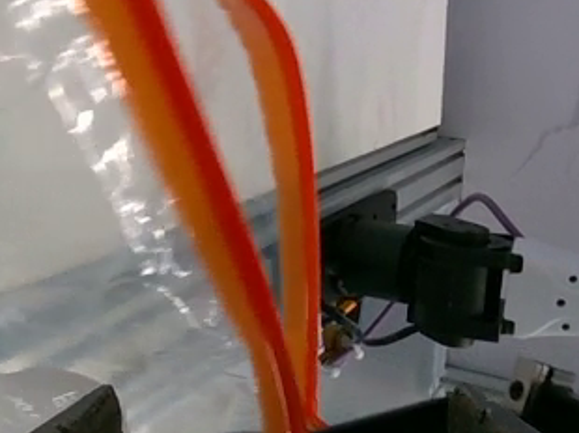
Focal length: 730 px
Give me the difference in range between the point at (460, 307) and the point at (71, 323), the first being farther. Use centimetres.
15.8 cm.

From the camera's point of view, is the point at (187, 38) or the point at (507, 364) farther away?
The point at (507, 364).

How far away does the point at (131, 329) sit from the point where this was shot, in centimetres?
40.8 cm.

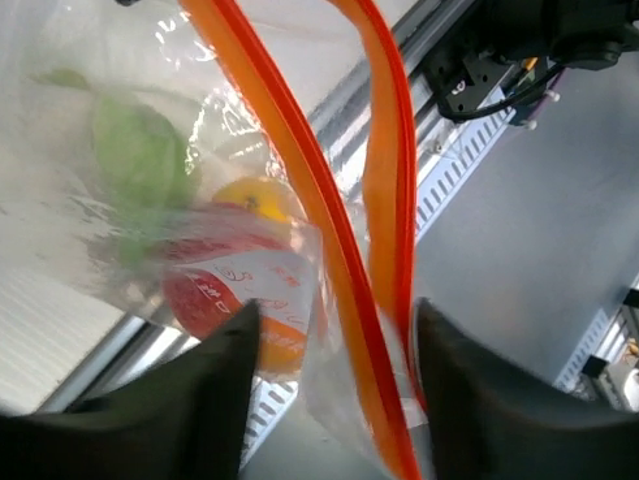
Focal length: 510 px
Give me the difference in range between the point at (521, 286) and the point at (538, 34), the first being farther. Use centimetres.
15.1 cm.

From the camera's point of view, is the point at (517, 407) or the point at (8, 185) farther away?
The point at (8, 185).

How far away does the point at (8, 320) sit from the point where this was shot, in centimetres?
29.4 cm.

